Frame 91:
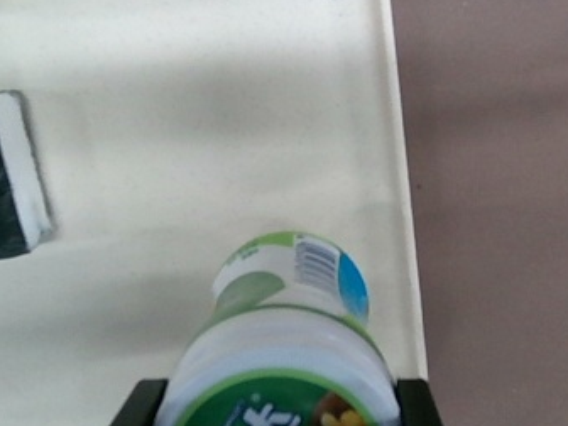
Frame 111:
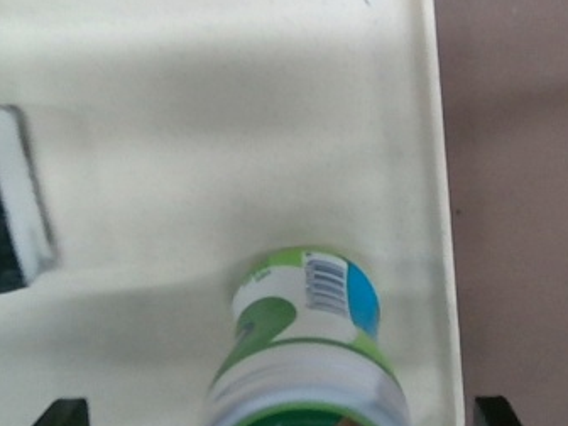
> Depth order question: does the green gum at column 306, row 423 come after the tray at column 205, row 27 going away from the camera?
No.
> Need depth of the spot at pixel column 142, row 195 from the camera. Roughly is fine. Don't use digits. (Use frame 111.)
Two hundred twenty millimetres.
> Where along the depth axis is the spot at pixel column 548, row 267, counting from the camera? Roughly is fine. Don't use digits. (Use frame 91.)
Two hundred fifty-four millimetres.
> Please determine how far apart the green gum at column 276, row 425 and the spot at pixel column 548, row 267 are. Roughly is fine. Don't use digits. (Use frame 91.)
One hundred sixty-one millimetres.
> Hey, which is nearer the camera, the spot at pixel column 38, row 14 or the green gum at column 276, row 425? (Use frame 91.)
The green gum at column 276, row 425.
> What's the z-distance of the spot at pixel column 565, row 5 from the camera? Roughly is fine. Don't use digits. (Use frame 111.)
One hundred ninety-five millimetres.
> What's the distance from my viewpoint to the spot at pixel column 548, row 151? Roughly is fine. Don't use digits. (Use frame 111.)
Two hundred twelve millimetres.
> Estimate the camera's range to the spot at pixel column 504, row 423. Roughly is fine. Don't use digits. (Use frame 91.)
Two hundred seventy-nine millimetres.
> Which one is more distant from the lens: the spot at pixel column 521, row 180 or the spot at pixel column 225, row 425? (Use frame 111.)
The spot at pixel column 521, row 180.
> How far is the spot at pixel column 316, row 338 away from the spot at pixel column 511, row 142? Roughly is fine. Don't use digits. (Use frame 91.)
One hundred thirty-seven millimetres.
